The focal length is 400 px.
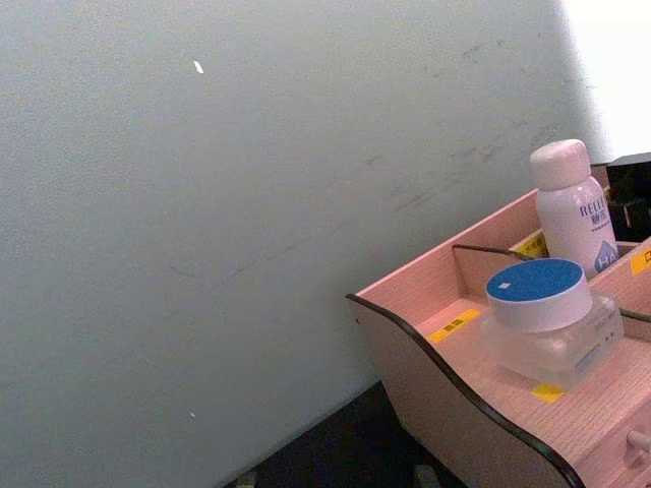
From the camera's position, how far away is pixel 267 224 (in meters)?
0.377

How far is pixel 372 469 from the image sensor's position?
1.165ft

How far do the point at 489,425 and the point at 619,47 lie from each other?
0.483 m

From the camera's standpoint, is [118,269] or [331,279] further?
[331,279]

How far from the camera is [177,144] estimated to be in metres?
0.337

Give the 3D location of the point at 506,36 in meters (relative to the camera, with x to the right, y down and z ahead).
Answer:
(0.187, -0.212, 0.416)

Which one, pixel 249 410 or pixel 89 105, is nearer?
pixel 89 105

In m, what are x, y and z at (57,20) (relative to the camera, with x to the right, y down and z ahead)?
(-0.198, -0.160, 0.292)

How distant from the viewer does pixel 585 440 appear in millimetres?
220

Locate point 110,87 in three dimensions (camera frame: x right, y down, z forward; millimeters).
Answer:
(-170, -118, 312)

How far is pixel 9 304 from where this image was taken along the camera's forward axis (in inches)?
12.66

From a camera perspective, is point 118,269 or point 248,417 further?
point 248,417

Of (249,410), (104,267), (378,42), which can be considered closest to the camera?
(104,267)

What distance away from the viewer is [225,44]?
33.2 cm

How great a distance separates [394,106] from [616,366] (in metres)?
0.280

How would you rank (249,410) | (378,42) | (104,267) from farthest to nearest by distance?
(249,410) → (378,42) → (104,267)

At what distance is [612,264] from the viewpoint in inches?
11.50

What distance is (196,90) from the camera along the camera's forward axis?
0.333 metres

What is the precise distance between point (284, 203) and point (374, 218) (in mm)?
96

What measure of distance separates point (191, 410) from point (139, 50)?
0.328 m

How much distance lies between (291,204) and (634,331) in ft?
0.916

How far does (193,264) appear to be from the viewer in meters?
0.363

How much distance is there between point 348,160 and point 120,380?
0.296m
